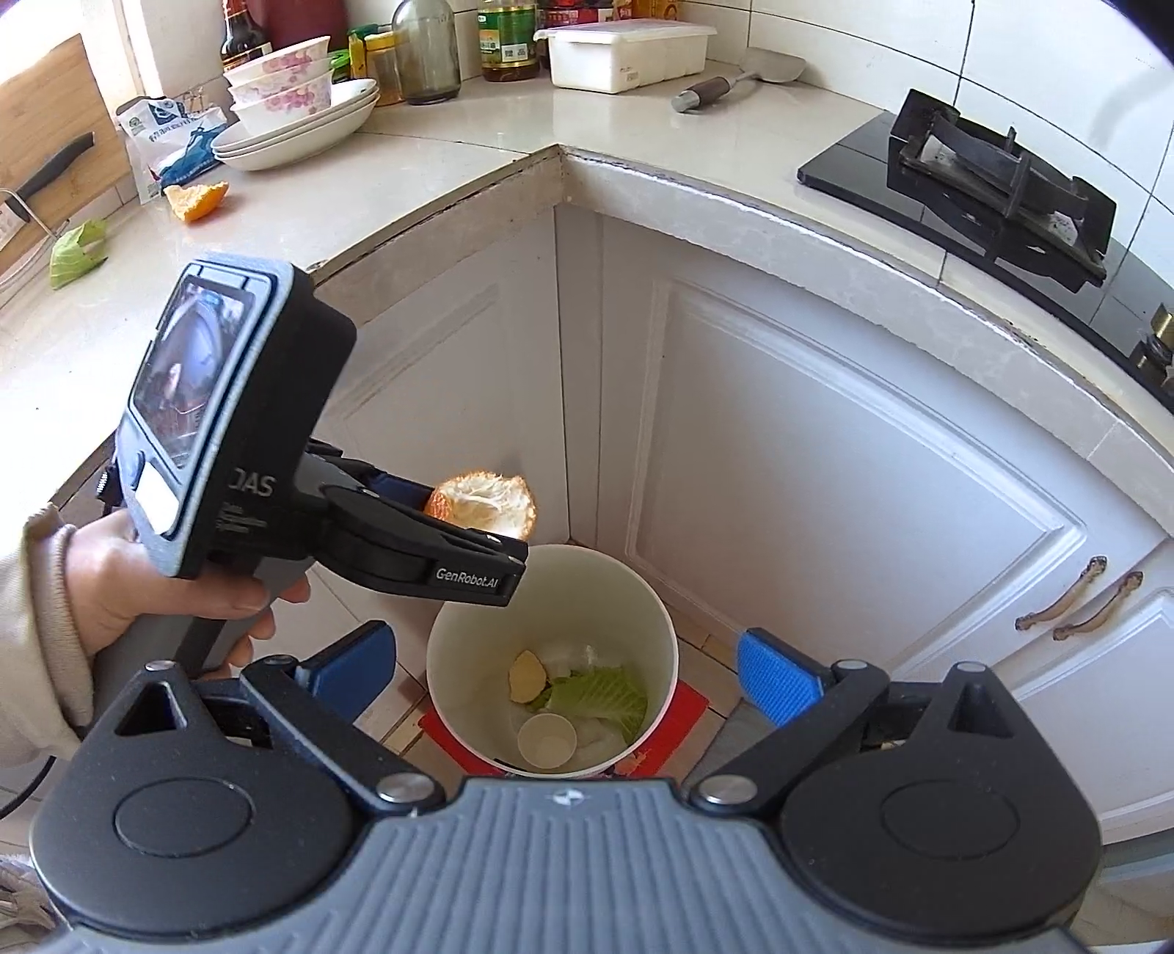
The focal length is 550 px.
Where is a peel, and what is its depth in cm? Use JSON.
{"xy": [485, 503], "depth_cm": 29.1}
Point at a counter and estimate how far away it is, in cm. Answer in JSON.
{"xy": [412, 158], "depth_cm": 36.3}
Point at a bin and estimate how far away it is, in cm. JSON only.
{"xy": [646, 624], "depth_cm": 57.6}
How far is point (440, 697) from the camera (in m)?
0.510
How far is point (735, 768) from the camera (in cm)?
6.0
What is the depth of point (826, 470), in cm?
49.3
